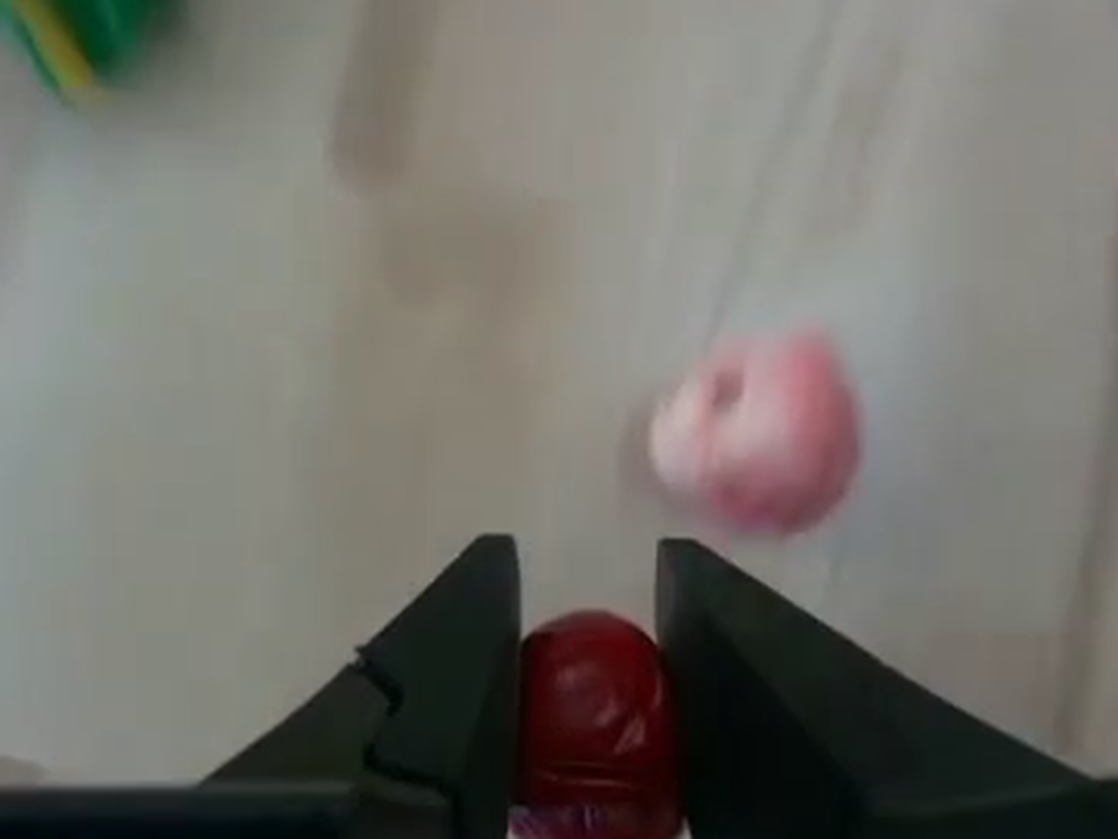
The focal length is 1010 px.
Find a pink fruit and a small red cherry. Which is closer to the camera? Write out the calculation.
Pink fruit: at (760, 434), depth ≈ 12.6 cm
Small red cherry: at (596, 732), depth ≈ 8.7 cm
Compare the depths: 8.7 < 12.6
Closer: small red cherry
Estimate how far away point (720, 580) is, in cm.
9.3
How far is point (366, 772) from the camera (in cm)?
5.9
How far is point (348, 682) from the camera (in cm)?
7.1
